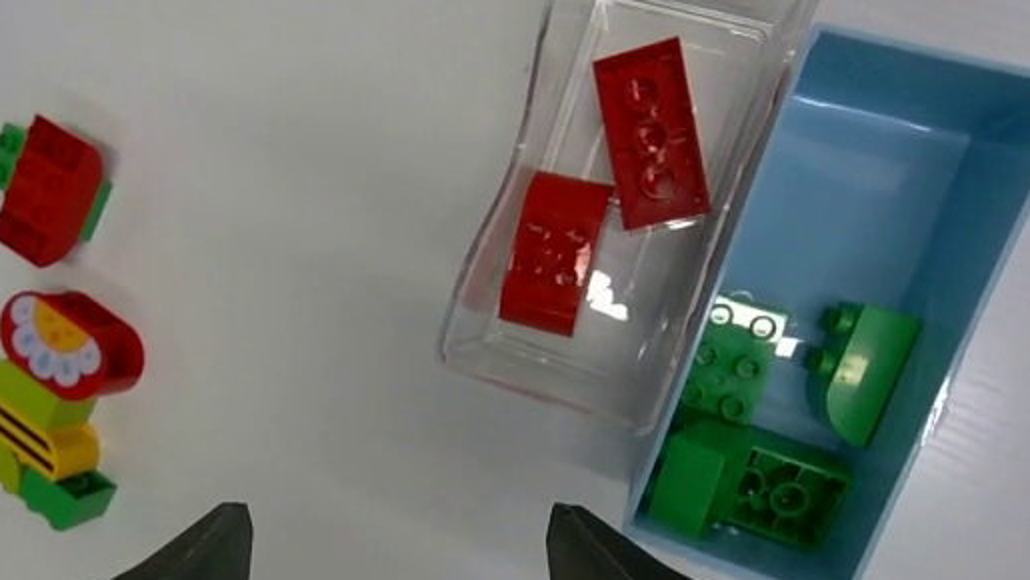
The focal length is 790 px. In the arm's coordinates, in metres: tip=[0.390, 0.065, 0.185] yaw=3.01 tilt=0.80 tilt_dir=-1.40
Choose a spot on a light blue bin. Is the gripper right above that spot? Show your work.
Light blue bin: pixel (899, 173)
Going straight down, the gripper lands at: (537, 414)
Gap right in the image ≈ 0.133 m
Gap up in the image ≈ 0.093 m
Image right, in the arm's axes = (cos(yaw), sin(yaw)) = (cos(3.01), sin(3.01)) = (-0.991, 0.131)
Image up, in the arm's axes = (-sin(yaw), cos(yaw)) = (-0.131, -0.991)
Move = gap right × image right + gap up × image up = 0.133 × (-0.991, 0.131) + 0.093 × (-0.131, -0.991) = (-0.144, -0.075) m
New position = tip + move = (0.390, 0.065) + (-0.144, -0.075) = (0.246, -0.010) m
Length of the move = √((-0.144)² + (-0.075)²) = 0.162 m
Lined up (within 0.02 m)? 0.162 ≥ 0.02, so no
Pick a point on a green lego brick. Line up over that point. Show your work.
Green lego brick: pixel (859, 367)
Going straight down, the gripper lands at: (537, 414)
Gap right in the image ≈ 0.116 m
Gap up in the image ≈ 0.023 m
Image right, in the arm's axes = (cos(yaw), sin(yaw)) = (cos(3.01), sin(3.01)) = (-0.991, 0.131)
Image up, in the arm's axes = (-sin(yaw), cos(yaw)) = (-0.131, -0.991)
Move = gap right × image right + gap up × image up = 0.116 × (-0.991, 0.131) + 0.023 × (-0.131, -0.991) = (-0.118, -0.008) m
New position = tip + move = (0.390, 0.065) + (-0.118, -0.008) = (0.272, 0.057) m
Length of the move = √((-0.118)² + (-0.008)²) = 0.118 m
Lined up already (within 0.02 m)? 0.118 ≥ 0.02, so no
